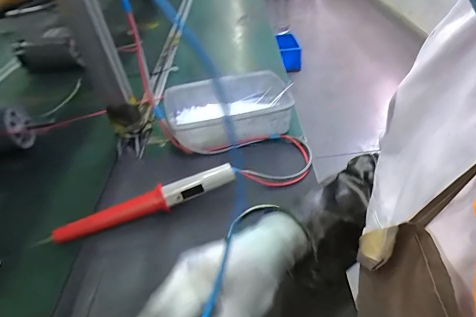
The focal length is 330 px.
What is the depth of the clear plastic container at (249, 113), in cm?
62.4
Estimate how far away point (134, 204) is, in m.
0.457
